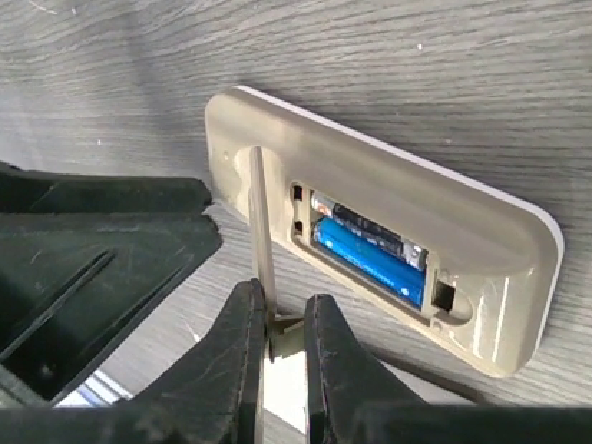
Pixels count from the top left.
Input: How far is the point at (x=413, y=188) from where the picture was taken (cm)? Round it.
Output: 16
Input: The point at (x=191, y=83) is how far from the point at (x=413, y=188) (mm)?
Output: 129
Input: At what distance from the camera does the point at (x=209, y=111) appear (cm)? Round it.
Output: 21
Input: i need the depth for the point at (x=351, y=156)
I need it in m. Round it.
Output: 0.17
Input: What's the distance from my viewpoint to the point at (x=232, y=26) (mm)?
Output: 219
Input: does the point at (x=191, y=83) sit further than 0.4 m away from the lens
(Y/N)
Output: N
